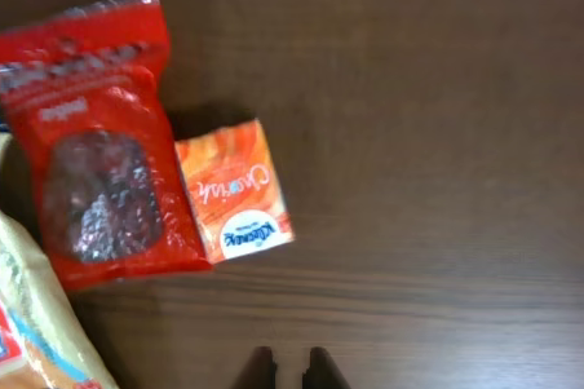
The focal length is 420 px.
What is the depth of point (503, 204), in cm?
27.4
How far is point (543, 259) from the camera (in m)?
0.28
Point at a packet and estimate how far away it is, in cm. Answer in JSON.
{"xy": [71, 69], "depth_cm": 24.0}
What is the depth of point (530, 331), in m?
0.28
